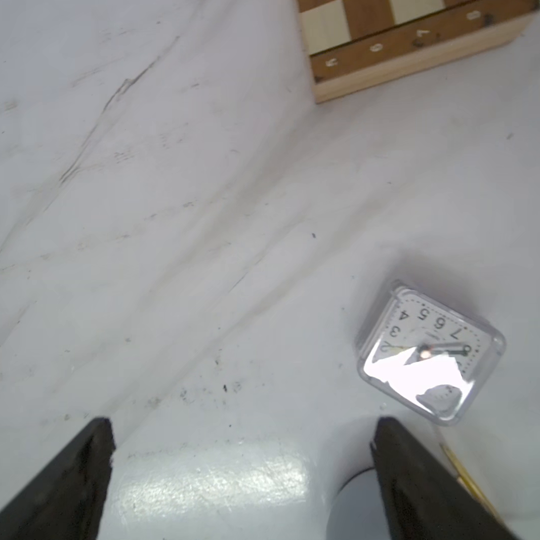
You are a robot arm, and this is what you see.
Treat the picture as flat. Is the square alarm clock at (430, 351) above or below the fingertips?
Above
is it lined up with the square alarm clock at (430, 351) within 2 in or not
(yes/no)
No
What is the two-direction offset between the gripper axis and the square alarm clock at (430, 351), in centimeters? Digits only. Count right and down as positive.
10.3, 4.4
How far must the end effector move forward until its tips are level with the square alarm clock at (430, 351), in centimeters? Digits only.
8.2
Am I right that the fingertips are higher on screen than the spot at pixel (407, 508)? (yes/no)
Yes
